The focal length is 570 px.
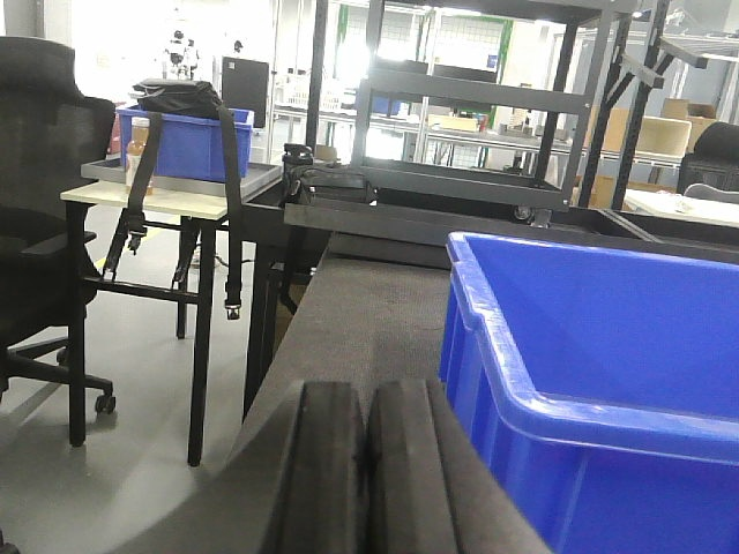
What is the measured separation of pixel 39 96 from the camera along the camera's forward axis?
163.8 cm

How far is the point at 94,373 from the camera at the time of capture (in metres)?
2.12

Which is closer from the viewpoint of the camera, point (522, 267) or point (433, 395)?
point (433, 395)

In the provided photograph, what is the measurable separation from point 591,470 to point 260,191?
1481 mm

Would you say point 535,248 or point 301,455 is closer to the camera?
point 301,455

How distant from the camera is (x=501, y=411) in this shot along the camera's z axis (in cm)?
29.4

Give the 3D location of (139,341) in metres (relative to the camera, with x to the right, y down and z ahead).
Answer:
(-0.884, 0.367, 2.388)

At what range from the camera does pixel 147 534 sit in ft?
0.21

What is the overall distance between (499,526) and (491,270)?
53.2cm

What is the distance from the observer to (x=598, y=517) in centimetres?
30.3

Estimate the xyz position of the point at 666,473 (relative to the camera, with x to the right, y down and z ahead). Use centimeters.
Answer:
(15.7, 11.1, 29.0)

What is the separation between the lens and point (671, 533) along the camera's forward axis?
302mm

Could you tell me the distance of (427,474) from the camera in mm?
81

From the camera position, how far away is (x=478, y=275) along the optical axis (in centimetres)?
48.9

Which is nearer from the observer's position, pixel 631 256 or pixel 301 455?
pixel 301 455

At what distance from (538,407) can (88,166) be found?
5.407ft

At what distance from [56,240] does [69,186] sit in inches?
8.62

